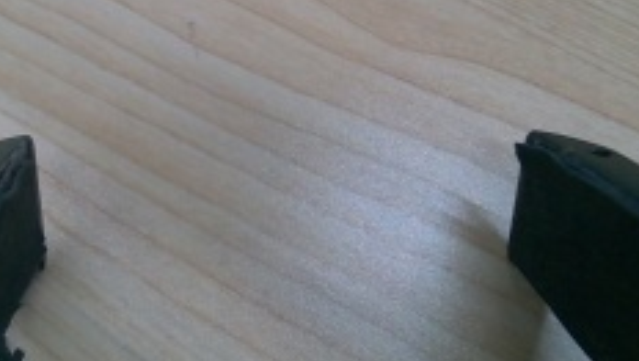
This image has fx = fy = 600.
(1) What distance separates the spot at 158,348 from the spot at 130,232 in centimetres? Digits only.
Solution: 2.0
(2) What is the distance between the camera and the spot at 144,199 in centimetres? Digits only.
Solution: 10.7
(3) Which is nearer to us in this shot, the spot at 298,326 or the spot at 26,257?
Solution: spot at 26,257
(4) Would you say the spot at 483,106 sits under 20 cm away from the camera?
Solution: Yes
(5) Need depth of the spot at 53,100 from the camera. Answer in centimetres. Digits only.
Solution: 11.1
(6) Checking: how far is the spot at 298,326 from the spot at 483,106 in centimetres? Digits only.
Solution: 5.7
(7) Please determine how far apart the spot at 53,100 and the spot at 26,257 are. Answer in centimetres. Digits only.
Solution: 4.1
